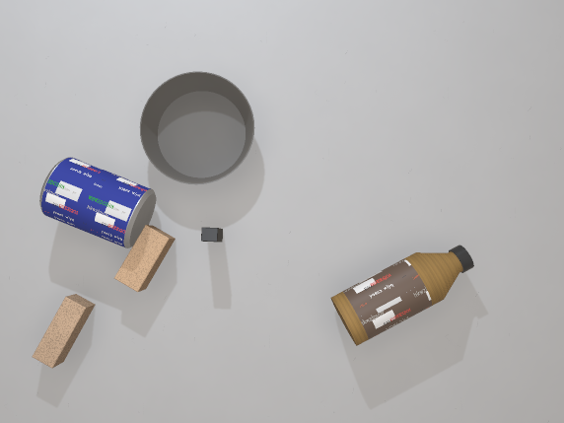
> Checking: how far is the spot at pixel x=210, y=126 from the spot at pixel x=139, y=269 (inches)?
7.6 in
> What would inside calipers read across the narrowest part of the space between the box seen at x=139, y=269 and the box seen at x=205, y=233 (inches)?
1.5 in
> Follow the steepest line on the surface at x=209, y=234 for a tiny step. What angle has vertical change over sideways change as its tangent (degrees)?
0°
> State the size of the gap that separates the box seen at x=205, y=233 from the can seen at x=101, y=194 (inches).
2.7 in
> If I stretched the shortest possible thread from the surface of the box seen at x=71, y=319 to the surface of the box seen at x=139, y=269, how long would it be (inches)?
1.9 in
